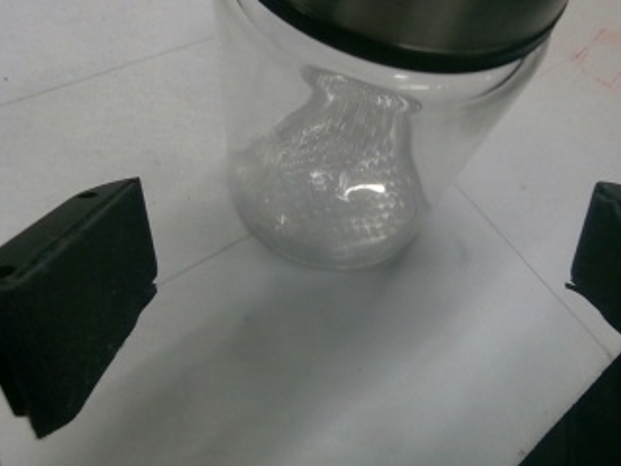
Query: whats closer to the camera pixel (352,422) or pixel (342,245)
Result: Pixel (352,422).
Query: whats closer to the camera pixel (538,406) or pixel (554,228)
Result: Pixel (538,406).
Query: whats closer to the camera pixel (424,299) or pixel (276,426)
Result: Pixel (276,426).
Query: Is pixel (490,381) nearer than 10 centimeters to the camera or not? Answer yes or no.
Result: No.
